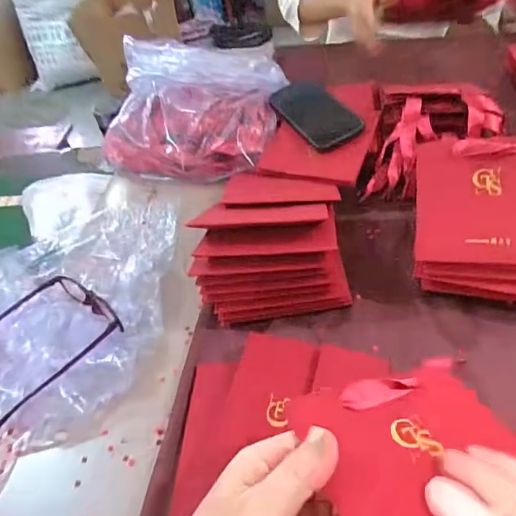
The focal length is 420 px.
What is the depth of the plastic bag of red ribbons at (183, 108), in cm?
64.6
